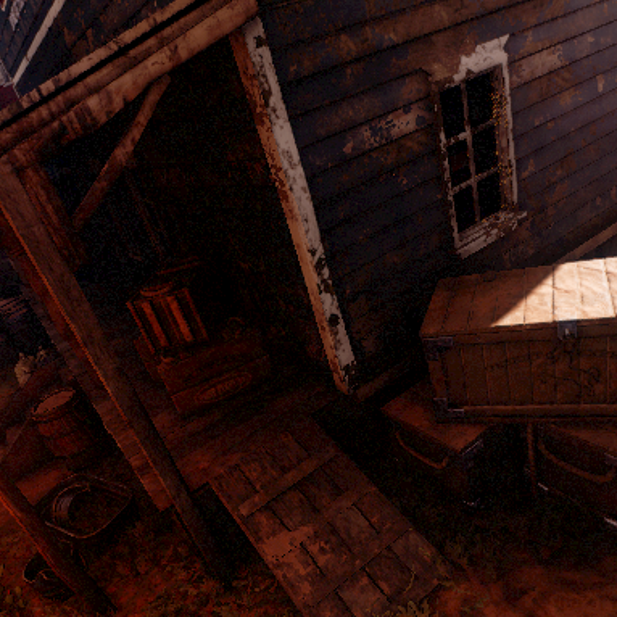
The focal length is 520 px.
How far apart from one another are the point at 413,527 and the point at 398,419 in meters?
1.01

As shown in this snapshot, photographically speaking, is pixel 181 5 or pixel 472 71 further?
pixel 472 71

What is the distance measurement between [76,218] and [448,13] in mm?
3433

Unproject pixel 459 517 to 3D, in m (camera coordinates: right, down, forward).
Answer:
(1.28, 1.78, 4.13)

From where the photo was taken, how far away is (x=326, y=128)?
4.18 metres

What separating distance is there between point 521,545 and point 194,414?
3269 millimetres

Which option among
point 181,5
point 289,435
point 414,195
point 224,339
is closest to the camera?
point 181,5

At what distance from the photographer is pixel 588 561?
11.9 ft

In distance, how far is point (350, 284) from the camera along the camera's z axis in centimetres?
459

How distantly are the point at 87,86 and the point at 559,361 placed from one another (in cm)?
357

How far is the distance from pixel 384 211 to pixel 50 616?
15.5ft

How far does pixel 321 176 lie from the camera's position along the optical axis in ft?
13.9

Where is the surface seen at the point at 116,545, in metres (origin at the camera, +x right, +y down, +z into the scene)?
(-2.04, 2.52, 5.14)

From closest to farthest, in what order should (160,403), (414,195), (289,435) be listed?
1. (289,435)
2. (414,195)
3. (160,403)

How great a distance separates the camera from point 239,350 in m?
5.20

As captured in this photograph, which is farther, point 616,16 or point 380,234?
point 616,16

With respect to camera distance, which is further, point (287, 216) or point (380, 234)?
point (380, 234)

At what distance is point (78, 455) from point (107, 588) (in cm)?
228

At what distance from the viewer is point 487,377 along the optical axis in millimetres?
3986

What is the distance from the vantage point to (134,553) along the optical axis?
16.5ft

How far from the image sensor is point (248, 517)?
155 inches

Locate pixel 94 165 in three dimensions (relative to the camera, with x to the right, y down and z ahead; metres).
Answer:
(-3.51, -2.25, 8.89)

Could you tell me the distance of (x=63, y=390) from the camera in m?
6.85
